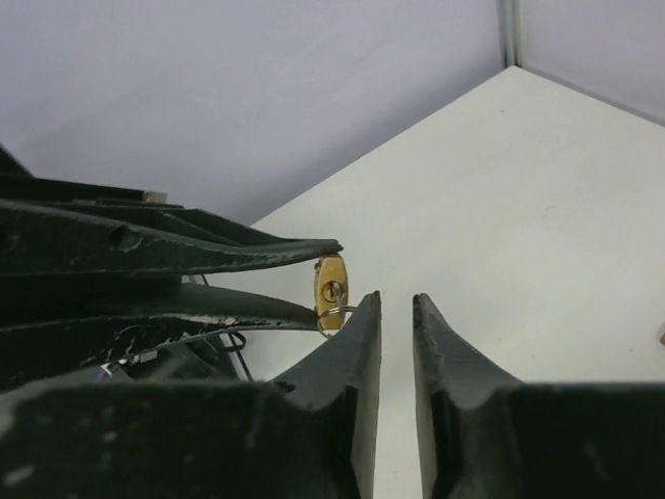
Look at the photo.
The side-to-side move that centers the gripper on the brass padlock seen at [330, 274] is 0.027m left.
Ignoring sideways offset, the brass padlock seen at [330, 274] is ahead of the fingertips along the gripper's axis by 0.026m.
